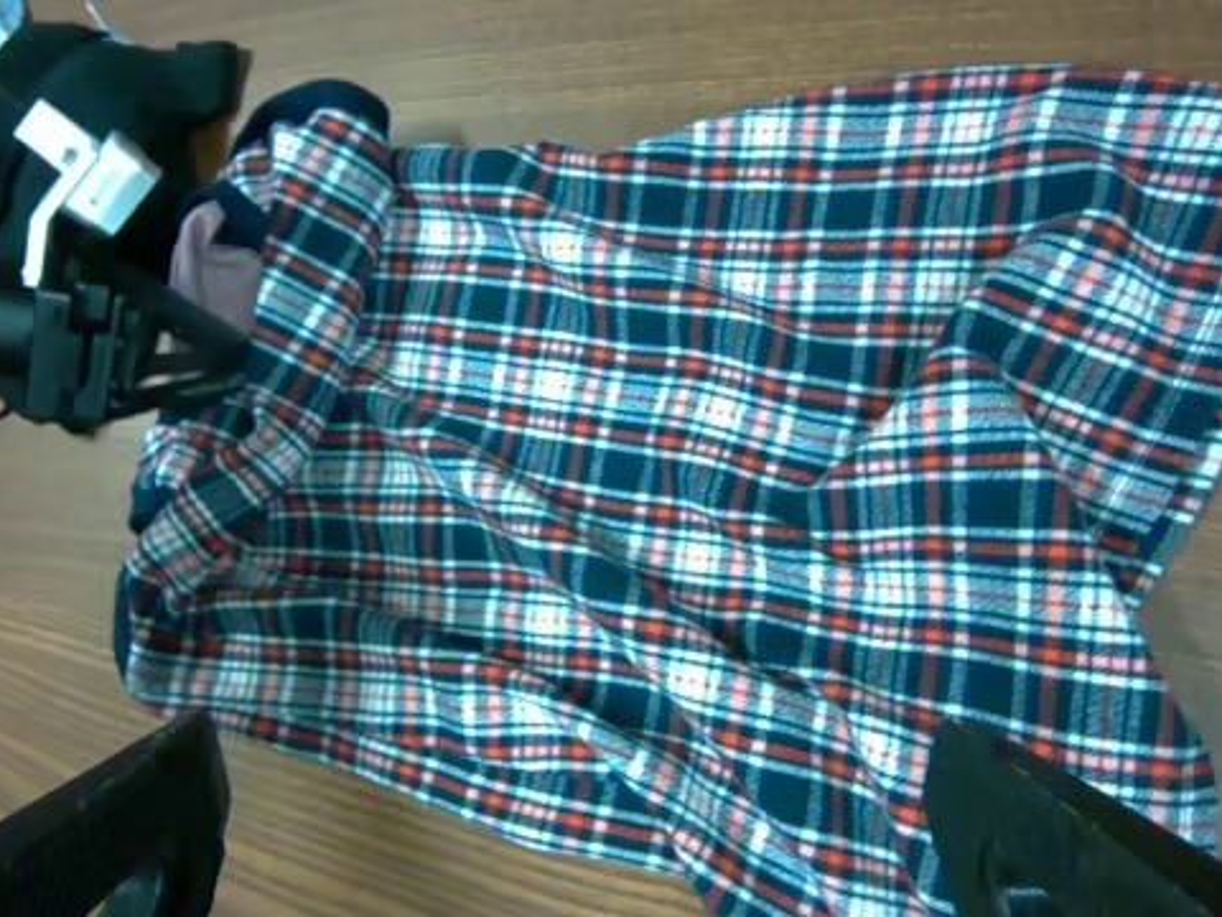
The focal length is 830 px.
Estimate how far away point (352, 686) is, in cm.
42.4
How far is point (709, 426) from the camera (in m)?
0.39
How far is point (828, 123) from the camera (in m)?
0.38
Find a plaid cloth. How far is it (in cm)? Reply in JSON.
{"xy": [691, 485], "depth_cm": 38.6}
